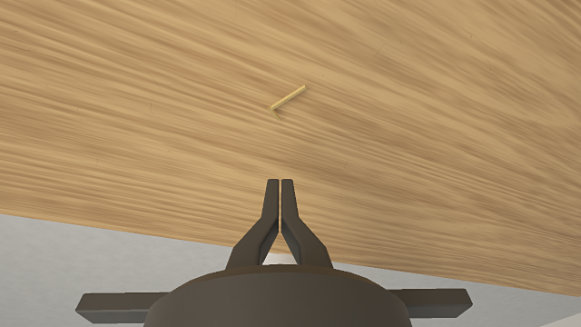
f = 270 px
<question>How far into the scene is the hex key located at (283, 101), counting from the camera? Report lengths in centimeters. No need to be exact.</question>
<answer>approx. 21 centimeters</answer>
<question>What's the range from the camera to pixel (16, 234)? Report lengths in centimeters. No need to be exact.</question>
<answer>approx. 129 centimeters</answer>
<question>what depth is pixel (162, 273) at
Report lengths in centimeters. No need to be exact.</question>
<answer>approx. 167 centimeters</answer>
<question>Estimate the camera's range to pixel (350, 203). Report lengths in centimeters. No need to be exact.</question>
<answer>approx. 31 centimeters</answer>
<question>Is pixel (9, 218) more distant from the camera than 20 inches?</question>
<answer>yes</answer>
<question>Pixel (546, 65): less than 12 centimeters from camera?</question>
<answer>no</answer>
